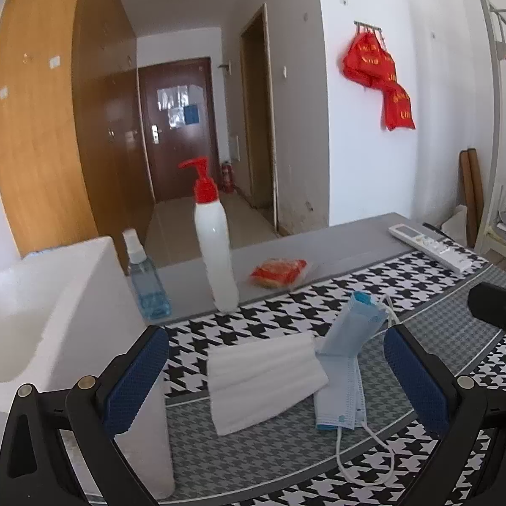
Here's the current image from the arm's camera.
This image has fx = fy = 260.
Does moving the blue spray bottle at pixel (147, 282) a short way to the right in the image take it farther from the red snack packet at pixel (278, 272)?
(A) no (B) yes
Answer: (A)
Which side, right or left, should the arm veer to avoid clipping the blue spray bottle at pixel (147, 282)?
(A) right (B) left
Answer: (A)
To centre the remote control in the photo, should the remote control be slid right or left, as seen from the camera?
(A) left (B) right
Answer: (A)
Along the camera's left-right direction, which way would the remote control have to move to get closer to the white pump bottle at pixel (214, 248): right or left?
(A) right (B) left
Answer: (B)
